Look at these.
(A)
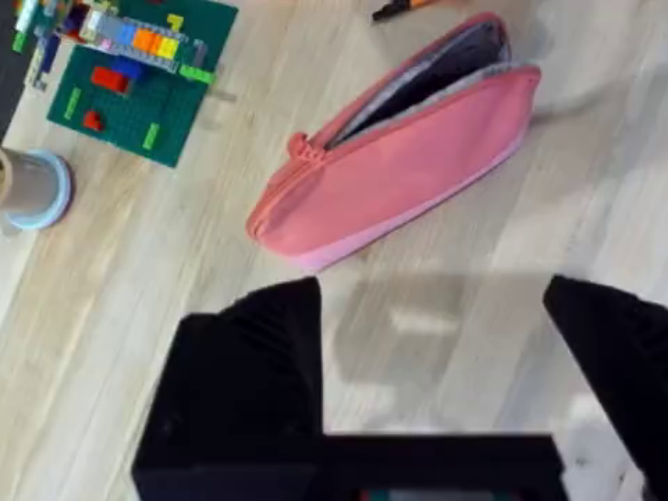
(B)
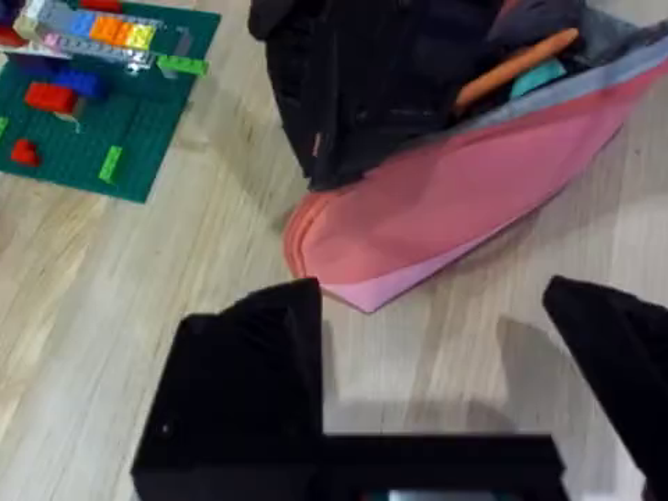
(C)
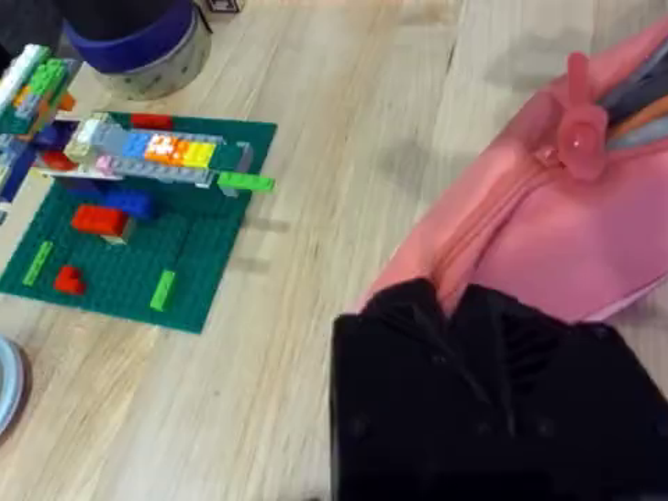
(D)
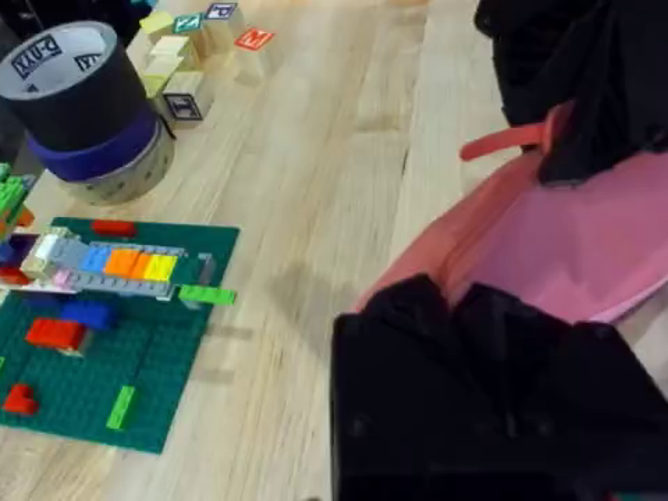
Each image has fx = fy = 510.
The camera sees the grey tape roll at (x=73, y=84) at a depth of 0.34 m.
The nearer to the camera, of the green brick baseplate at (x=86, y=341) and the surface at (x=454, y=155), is the green brick baseplate at (x=86, y=341).
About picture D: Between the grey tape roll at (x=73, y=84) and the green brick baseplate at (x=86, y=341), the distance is 0.17 m.
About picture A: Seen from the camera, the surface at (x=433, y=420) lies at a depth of 0.39 m.
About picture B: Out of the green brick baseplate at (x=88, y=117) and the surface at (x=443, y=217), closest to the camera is the surface at (x=443, y=217).
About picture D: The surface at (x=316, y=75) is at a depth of 0.46 m.
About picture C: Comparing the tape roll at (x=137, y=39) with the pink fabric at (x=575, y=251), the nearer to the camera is the pink fabric.
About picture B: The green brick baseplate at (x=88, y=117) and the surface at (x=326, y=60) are 0.26 m apart.
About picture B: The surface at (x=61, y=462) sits 0.29 m from the camera.
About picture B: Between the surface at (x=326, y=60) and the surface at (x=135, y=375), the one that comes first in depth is the surface at (x=326, y=60).
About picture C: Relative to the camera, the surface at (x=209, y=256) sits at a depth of 0.32 m.
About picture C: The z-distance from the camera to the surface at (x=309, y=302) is 0.30 m.
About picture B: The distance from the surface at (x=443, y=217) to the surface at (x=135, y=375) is 0.20 m.
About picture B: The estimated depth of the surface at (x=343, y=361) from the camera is 0.29 m.
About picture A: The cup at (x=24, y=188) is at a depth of 0.45 m.
